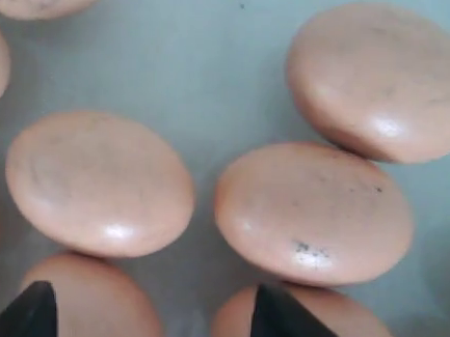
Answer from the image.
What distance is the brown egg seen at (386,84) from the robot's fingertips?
Something like 86 mm.
